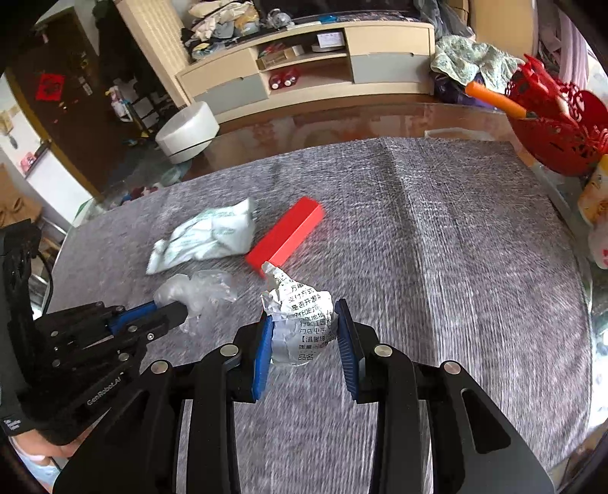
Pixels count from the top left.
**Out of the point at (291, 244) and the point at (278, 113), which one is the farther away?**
point at (278, 113)

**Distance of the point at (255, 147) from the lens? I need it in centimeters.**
32.2

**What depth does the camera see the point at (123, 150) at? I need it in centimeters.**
168.8

